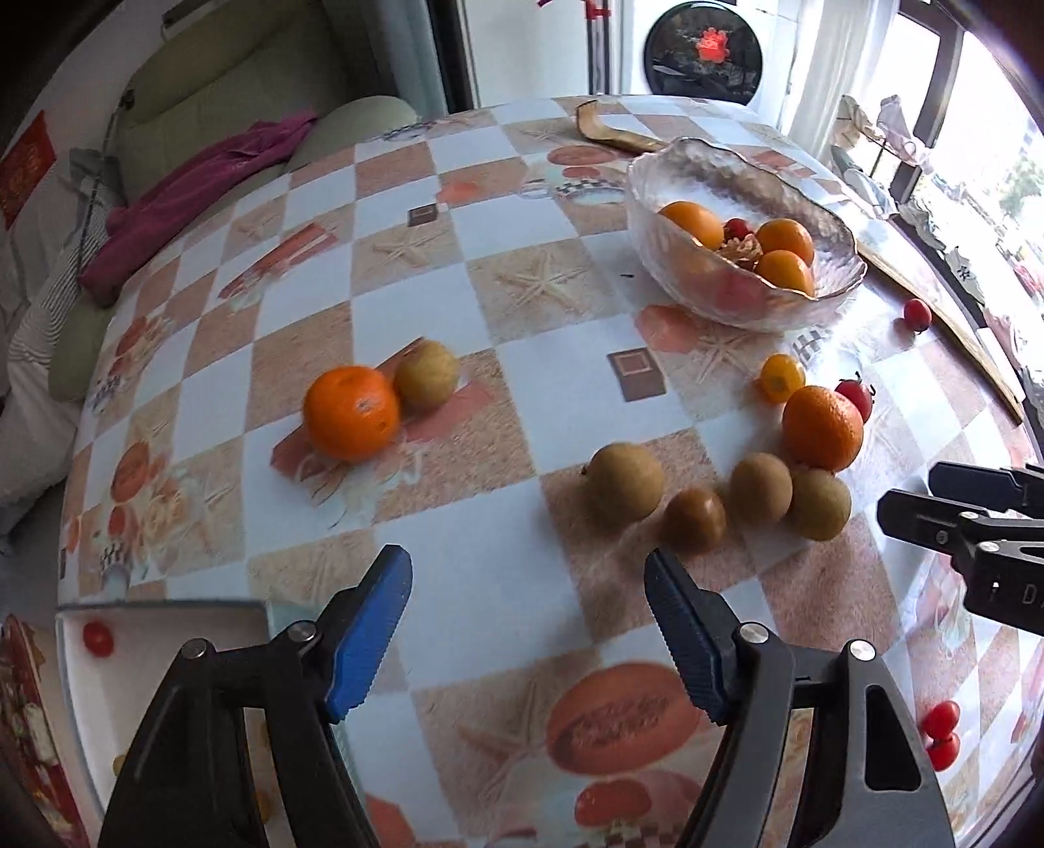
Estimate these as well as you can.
- Would a finger opening of 0.036 meters be too small for the brown longan at x=425, y=375?
(A) Yes
(B) No
- (B)
- As the camera sees it, how much left or right, up or down, and forward or back does the orange at x=351, y=413 need to travel to get to the brown longan at x=425, y=375?
(A) left by 0.024 meters, then up by 0.014 meters, then forward by 0.012 meters
(B) right by 0.024 meters, then up by 0.014 meters, then forward by 0.012 meters
- (B)
